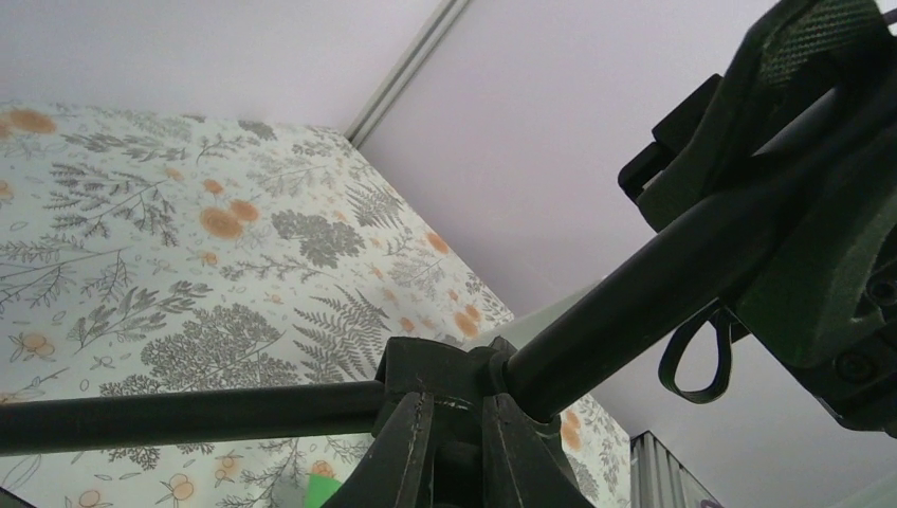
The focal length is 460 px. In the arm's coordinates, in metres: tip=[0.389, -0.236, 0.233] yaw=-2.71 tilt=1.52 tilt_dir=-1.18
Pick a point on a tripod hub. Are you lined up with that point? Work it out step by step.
Tripod hub: at (439, 365)
Going straight down, the gripper lands at: (442, 432)
Gap right in the image ≈ -0.002 m
Gap up in the image ≈ 0.020 m
Image right, in the arm's axes = (cos(yaw), sin(yaw)) = (cos(-2.71), sin(-2.71)) = (-0.908, -0.418)
Image up, in the arm's axes = (-sin(yaw), cos(yaw)) = (0.418, -0.908)
Move = gap right × image right + gap up × image up = -0.002 × (-0.908, -0.418) + 0.020 × (0.418, -0.908) = (0.010, -0.017) m
Target = tip + move = (0.389, -0.236) + (0.010, -0.017) = (0.399, -0.253) m
Distance to move = √(0.010² + (-0.017)²) = 0.01972 m
Lined up (within 0.02 m)? 0.01972 < 0.02, so yes
